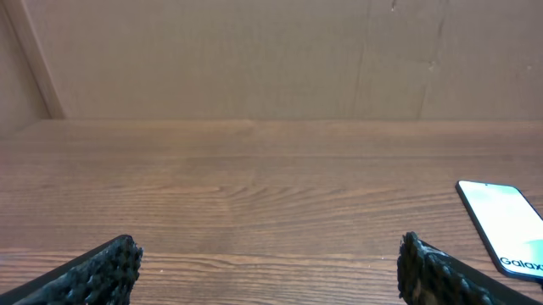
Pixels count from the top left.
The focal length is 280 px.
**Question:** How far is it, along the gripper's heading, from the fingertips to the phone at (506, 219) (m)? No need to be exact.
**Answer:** 0.19 m

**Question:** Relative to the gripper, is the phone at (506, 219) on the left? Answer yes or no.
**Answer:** No

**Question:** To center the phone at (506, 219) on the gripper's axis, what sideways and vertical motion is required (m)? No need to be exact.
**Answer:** Right 0.28 m / down 0.14 m

